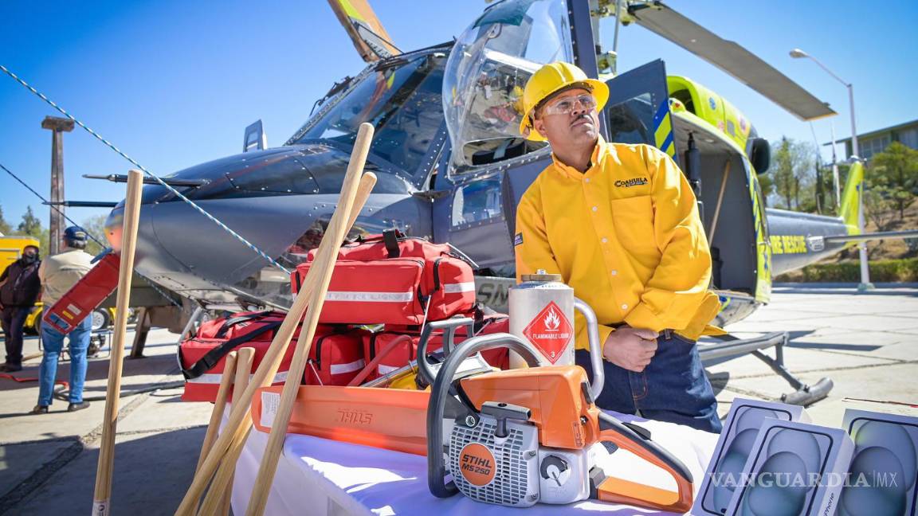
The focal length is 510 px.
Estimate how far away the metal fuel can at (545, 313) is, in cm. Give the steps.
Edge pixels: (547, 273), (548, 364)
Physical span ≈ 24.7 cm
Span in pixels = sqrt((548 - 547)^2 + (364 - 273)^2) = 91 px
Distance = focal length * physical span / span in pixels = 510 * 24.7 / 91 = 138.4 cm
